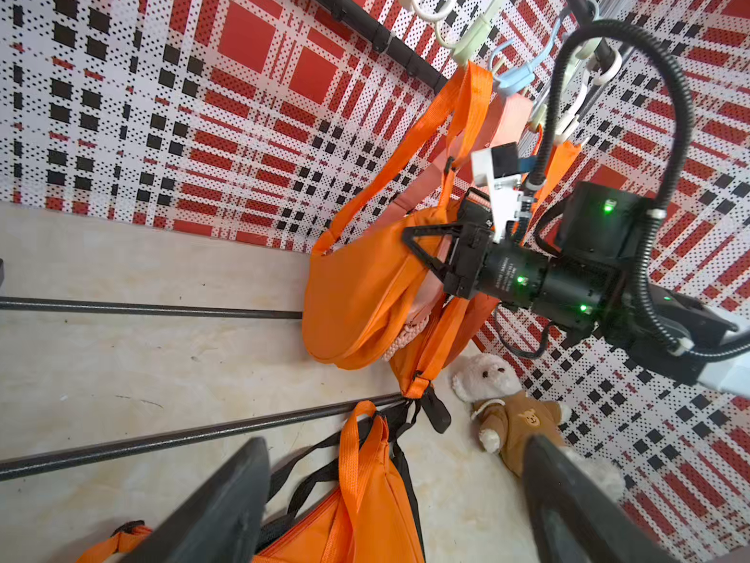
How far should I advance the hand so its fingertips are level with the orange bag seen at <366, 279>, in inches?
11.2 in

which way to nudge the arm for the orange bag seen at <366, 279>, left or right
left

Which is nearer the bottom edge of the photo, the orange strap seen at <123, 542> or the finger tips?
the orange strap seen at <123, 542>

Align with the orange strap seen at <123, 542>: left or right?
left

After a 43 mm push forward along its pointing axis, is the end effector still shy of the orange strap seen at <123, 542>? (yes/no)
yes

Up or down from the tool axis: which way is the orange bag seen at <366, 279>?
down

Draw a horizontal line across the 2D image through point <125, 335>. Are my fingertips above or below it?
below

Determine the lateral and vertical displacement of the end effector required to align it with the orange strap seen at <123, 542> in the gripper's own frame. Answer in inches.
left: 8.5 in, down: 8.1 in

